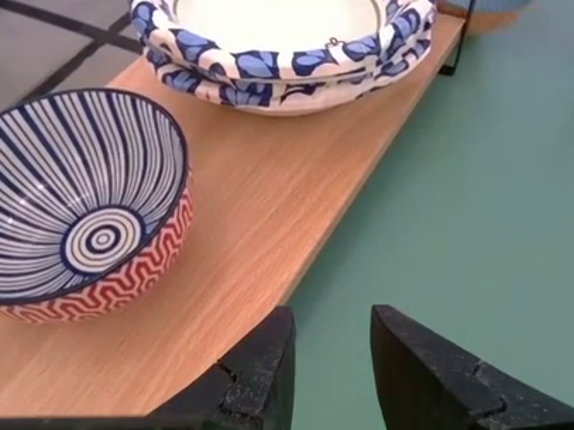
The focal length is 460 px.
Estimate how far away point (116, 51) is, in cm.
197.1
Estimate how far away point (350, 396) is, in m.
0.246
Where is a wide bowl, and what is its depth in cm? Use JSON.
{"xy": [203, 45], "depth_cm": 22.8}
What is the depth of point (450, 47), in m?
0.339
